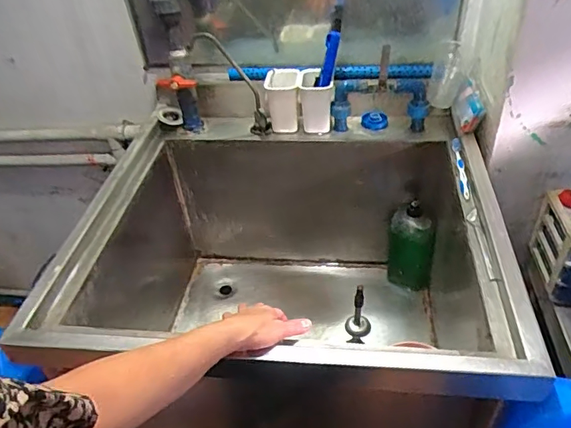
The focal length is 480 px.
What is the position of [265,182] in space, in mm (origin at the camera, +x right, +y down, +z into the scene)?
(-50, -81, 1227)

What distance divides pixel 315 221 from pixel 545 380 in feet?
2.611

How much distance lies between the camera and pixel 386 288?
1286 millimetres

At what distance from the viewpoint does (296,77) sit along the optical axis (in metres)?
1.074

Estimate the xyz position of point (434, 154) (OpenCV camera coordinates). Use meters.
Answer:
(0.341, -0.135, 1.101)

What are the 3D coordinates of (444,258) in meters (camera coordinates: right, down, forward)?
(0.379, 0.106, 1.147)

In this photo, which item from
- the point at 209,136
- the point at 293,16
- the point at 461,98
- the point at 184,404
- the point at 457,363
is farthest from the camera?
the point at 293,16

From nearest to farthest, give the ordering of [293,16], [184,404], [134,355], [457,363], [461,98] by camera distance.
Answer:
[134,355]
[457,363]
[184,404]
[461,98]
[293,16]

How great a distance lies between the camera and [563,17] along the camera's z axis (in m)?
0.793

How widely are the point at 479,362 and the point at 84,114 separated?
1259 millimetres

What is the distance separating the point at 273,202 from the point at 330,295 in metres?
0.293

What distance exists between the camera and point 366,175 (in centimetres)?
118.9

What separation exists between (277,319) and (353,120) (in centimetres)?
65.0

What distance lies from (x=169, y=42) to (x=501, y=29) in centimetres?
71.5

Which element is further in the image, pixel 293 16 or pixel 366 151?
pixel 293 16

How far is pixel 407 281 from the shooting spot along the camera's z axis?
1272 millimetres

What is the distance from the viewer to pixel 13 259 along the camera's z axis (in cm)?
197.2

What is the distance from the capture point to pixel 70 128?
55.51 inches

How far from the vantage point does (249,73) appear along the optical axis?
1.205 m

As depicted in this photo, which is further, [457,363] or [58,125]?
[58,125]

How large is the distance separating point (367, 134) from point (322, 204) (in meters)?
0.244

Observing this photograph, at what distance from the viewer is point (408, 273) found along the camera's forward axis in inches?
48.99
